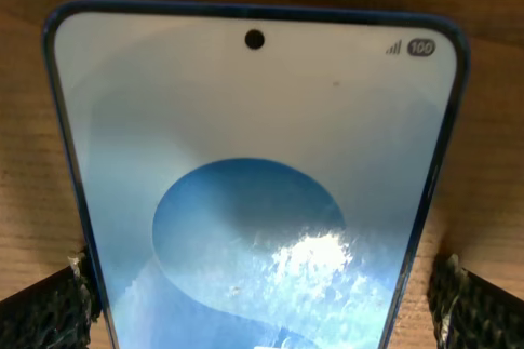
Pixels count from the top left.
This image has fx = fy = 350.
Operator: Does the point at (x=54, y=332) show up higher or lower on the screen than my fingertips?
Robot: Lower
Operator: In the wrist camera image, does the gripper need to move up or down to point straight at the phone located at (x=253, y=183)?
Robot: Up
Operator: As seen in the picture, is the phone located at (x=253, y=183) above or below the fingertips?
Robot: Above
